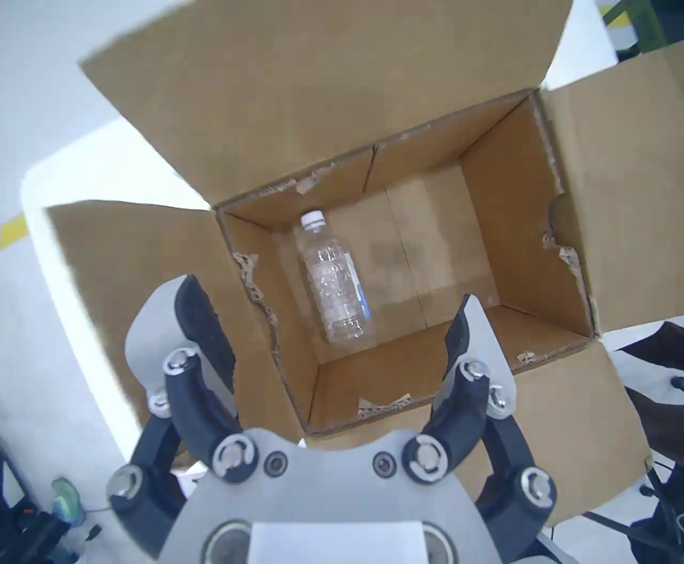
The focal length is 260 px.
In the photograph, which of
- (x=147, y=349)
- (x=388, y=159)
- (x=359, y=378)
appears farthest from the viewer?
(x=359, y=378)

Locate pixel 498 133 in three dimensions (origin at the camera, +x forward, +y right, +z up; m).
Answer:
(0.260, 0.174, 0.161)

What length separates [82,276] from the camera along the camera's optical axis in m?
0.112

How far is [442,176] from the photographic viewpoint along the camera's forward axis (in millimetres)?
357

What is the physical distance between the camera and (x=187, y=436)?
6.6 centimetres

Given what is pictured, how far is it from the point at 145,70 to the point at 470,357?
0.697 ft

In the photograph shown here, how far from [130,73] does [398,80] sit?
0.166m

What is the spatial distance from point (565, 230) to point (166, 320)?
1.025ft

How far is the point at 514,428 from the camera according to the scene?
0.078 meters

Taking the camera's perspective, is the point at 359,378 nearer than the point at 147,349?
No

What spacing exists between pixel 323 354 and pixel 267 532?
34.9 cm

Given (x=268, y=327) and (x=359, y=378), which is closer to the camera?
(x=268, y=327)

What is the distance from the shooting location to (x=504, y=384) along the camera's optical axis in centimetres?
8.5

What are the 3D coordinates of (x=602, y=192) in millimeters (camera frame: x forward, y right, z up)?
(201, 230, 79)

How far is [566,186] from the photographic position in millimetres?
211

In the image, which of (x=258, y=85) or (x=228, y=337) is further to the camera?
(x=228, y=337)

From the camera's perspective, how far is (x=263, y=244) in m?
0.312

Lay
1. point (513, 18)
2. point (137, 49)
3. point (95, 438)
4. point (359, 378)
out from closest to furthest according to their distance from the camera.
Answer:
point (137, 49) < point (513, 18) < point (359, 378) < point (95, 438)

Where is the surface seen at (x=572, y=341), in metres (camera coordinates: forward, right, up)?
(0.231, 0.228, -0.054)

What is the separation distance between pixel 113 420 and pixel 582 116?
75.0 centimetres

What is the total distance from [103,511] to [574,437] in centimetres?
197.9

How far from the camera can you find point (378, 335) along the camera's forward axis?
391mm

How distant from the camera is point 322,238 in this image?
34.4 centimetres
